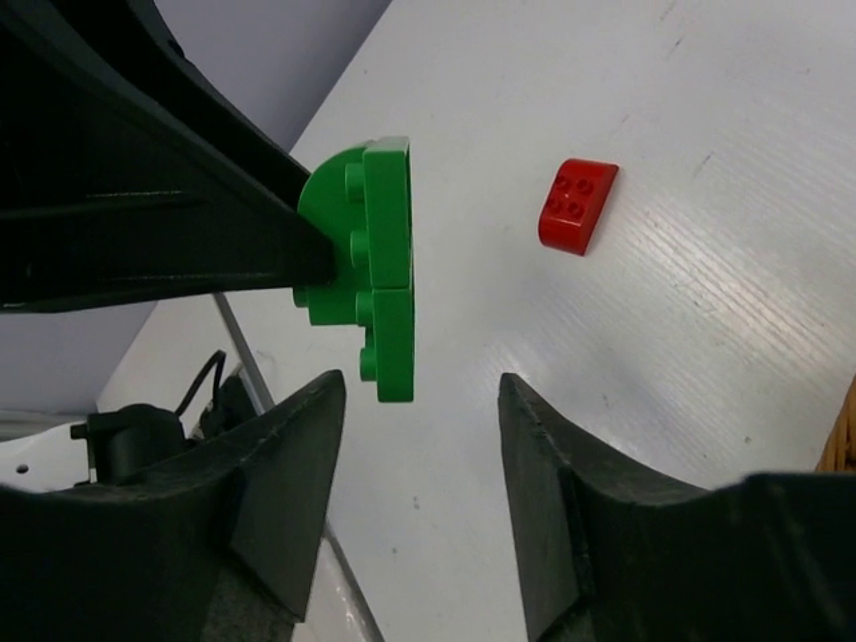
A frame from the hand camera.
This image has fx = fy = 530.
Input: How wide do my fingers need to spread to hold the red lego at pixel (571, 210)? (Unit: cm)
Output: Around 3 centimeters across.
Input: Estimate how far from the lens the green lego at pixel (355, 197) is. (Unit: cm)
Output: About 13 centimeters from the camera.
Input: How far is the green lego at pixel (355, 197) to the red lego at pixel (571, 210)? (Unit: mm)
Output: I get 237 millimeters.
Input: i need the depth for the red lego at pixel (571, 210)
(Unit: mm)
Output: 335 millimeters.
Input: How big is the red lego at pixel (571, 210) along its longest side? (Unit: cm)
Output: I'd guess 6 centimeters.
